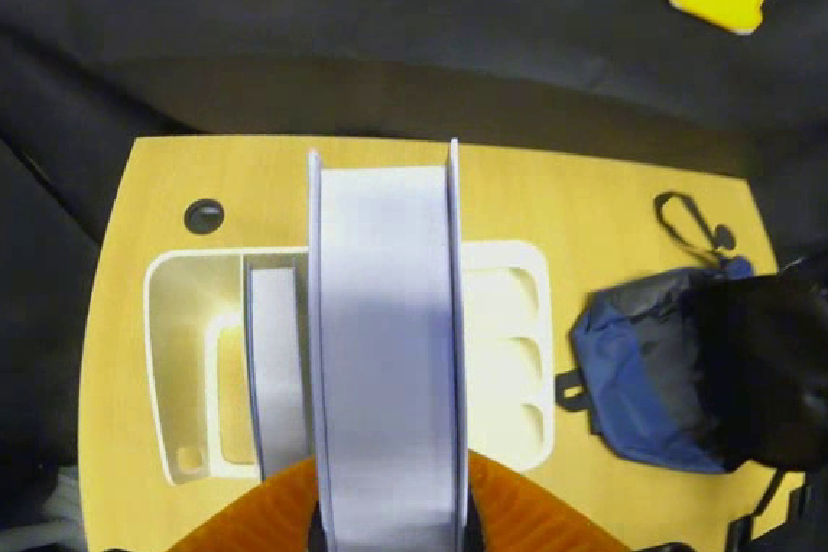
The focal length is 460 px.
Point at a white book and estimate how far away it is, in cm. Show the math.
Pixel: (382, 208)
Edges: (313, 405), (463, 400)
Size in the image = sqrt((463 - 313)^2 + (405 - 400)^2) = 150 px
Actual size: about 3.8 cm
Distance = focal length * actual size / size in the image = 460 * 3.8 / 150 = 11.7 cm
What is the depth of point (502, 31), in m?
0.428
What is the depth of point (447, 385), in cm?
11.1
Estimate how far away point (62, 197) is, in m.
0.682
